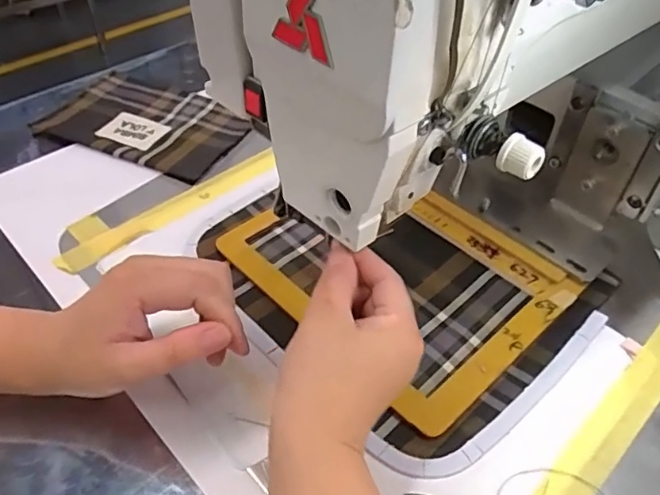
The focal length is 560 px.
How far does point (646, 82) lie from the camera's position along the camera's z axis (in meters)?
0.432

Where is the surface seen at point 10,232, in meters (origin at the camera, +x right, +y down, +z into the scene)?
(-0.241, -0.011, 0.420)

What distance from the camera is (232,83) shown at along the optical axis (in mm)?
320

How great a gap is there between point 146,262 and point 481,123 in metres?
0.188

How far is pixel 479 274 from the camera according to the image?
0.410 m

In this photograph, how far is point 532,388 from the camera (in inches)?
13.53

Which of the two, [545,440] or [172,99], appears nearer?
[545,440]

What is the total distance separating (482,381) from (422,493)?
3.17 inches

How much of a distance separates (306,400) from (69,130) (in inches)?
14.94

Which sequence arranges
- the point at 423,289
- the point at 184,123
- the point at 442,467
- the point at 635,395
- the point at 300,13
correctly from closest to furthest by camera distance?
the point at 300,13
the point at 442,467
the point at 635,395
the point at 423,289
the point at 184,123

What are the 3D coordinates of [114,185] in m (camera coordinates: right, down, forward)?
(-0.181, -0.052, 0.466)

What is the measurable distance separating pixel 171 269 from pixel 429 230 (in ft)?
0.724

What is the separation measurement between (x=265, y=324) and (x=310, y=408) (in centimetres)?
12.6

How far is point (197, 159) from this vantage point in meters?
0.488

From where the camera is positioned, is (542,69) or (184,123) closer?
(542,69)

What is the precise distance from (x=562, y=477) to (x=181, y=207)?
0.329 meters

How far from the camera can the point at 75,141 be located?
1.640 feet

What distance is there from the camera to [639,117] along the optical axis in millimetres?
379

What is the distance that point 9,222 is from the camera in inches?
16.86

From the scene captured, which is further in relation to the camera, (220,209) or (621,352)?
(220,209)

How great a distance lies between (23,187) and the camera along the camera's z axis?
1.510ft

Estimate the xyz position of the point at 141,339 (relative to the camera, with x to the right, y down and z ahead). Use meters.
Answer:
(-0.096, 0.047, 0.285)

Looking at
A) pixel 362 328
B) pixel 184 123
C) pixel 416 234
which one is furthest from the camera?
pixel 184 123
